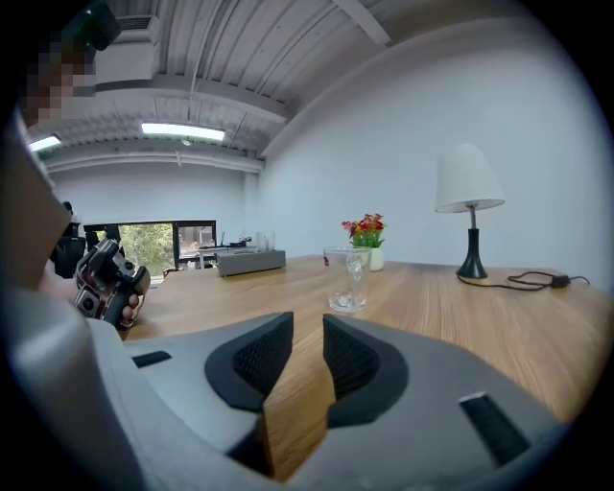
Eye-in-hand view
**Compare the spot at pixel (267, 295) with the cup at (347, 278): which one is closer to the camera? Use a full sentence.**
Weighing the spot at pixel (267, 295) against the cup at (347, 278) for camera distance, the nearer is the cup at (347, 278).

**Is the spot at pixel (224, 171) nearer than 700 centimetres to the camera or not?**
yes

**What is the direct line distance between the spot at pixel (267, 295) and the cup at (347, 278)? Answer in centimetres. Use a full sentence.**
As the crow flies, the spot at pixel (267, 295) to the cup at (347, 278) is 17.4 centimetres.

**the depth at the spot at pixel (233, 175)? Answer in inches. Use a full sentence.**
The depth of the spot at pixel (233, 175) is 122.1 inches.

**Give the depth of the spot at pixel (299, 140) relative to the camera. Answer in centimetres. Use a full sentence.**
Seen from the camera, the spot at pixel (299, 140) lies at a depth of 180.8 centimetres.

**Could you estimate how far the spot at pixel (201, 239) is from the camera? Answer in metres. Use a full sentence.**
The spot at pixel (201, 239) has a depth from the camera of 2.945 metres.

